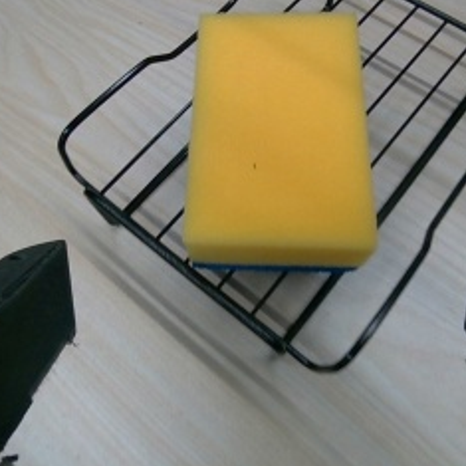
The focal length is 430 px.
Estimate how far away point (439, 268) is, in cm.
21.4
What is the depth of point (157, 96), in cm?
25.9
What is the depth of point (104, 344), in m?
0.205
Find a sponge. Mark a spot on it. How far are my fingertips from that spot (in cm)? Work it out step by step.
Where the fingertips would meet: at (265, 262), depth ≈ 11.2 cm
Sponge: at (280, 199), depth ≈ 15.8 cm
Forward = object depth − fingertip depth = 15.8 − 11.2 = 4.6 cm
Right of the fingertips ≈ 0.9 cm
Down from the fingertips ≈ -2.0 cm
Total distance = √(forward² + right² + down²) = √(4.6² + 0.9² + (-2.0)²) = 5.1 cm
